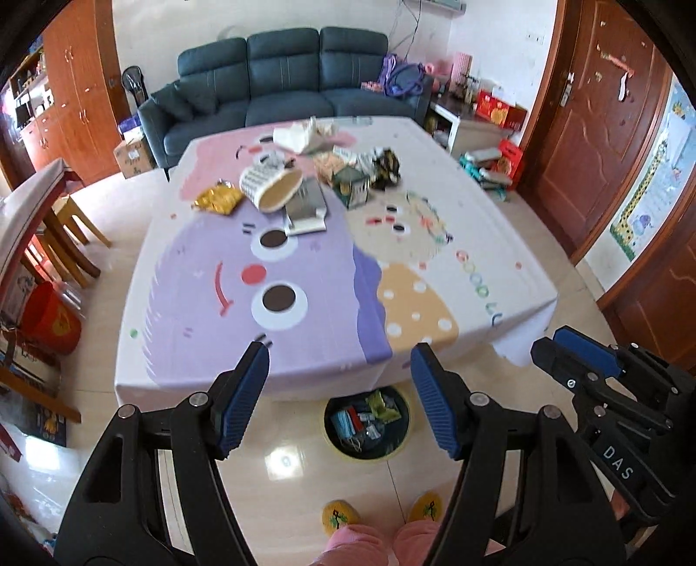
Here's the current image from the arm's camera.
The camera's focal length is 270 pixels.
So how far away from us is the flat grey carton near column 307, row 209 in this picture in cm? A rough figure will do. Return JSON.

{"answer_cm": 40}

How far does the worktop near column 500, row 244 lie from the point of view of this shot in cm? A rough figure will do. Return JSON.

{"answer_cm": 40}

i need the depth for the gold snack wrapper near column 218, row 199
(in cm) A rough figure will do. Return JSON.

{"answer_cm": 42}

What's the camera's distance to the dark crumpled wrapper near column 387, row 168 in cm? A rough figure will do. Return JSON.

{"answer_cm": 44}

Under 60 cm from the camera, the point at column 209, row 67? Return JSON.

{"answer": false}

